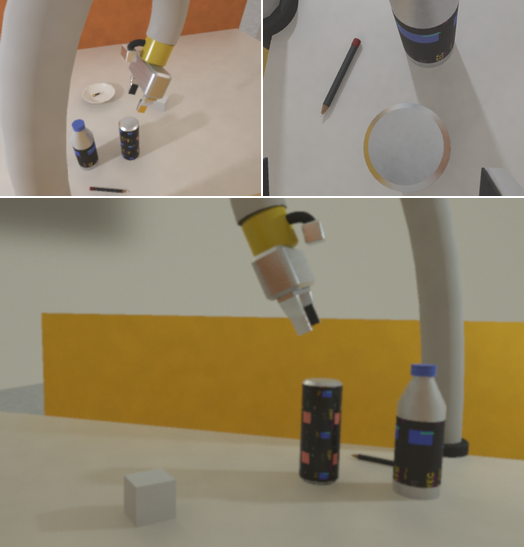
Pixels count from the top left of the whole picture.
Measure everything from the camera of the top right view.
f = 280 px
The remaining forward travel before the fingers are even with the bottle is 126 mm.
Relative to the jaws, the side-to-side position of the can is 11 mm right.
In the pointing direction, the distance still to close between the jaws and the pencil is 226 mm.
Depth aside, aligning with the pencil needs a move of 65 mm left and 12 mm up.
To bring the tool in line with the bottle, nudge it right.
